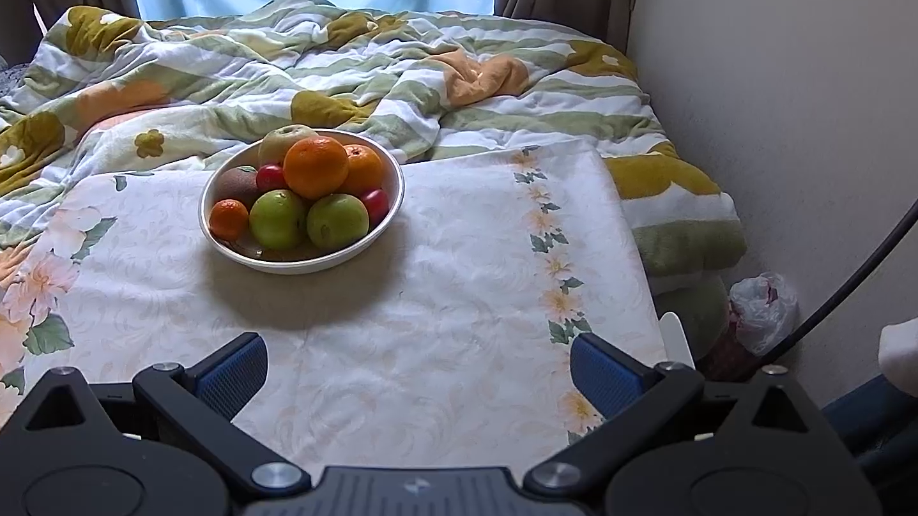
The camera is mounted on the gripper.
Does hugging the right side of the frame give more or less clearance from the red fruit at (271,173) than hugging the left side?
more
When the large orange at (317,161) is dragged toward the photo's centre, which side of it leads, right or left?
right
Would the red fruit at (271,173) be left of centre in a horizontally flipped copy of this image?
no
